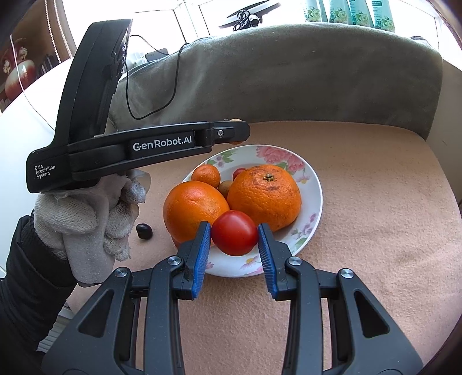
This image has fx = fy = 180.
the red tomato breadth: 32 millimeters
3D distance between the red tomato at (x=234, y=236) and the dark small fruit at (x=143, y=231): 171 millimeters
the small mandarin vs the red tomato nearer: the red tomato
